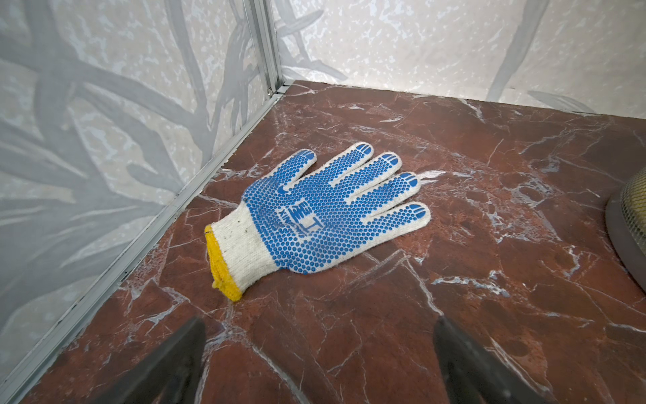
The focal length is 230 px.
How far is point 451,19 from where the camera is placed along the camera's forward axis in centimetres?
32.1

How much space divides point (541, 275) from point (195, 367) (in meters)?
0.242

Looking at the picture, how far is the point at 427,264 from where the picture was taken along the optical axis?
7.46 inches

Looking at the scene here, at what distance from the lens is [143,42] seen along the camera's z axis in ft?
0.808

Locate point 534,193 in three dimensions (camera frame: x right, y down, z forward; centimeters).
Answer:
(21.7, -0.7, 23.0)

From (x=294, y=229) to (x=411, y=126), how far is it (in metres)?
0.218

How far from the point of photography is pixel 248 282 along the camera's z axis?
18.0 centimetres

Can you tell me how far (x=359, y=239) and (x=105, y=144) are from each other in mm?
272

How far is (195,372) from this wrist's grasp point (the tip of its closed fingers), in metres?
0.051

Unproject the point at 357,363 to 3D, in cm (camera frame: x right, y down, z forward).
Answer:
(2.4, 10.1, 15.0)

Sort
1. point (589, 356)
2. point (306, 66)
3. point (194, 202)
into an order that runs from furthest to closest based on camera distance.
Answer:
point (306, 66), point (194, 202), point (589, 356)

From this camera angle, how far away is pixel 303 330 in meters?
0.163

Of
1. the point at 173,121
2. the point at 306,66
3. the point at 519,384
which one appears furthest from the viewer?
the point at 306,66

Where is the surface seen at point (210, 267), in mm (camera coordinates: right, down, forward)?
(-97, 54, 197)

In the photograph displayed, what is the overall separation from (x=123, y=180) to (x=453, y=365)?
0.330 metres

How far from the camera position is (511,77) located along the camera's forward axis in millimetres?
341

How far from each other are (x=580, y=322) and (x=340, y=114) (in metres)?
0.309

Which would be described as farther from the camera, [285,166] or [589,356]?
[285,166]

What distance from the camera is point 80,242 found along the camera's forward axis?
0.228m

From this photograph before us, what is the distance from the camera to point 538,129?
0.293 meters

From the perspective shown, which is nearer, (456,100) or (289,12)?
(456,100)

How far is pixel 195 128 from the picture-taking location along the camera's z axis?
328 millimetres

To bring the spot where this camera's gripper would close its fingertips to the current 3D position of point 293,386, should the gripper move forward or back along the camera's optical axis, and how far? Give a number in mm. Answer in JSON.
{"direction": "forward", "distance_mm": 49}

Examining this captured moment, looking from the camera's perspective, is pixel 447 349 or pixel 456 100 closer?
pixel 447 349

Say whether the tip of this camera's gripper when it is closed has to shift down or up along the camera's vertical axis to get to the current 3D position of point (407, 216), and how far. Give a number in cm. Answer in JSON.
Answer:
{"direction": "up", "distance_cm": 3.6}

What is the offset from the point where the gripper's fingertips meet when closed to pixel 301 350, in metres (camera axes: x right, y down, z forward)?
(-0.014, 0.046, 0.061)

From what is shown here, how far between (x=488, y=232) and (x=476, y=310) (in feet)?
0.238
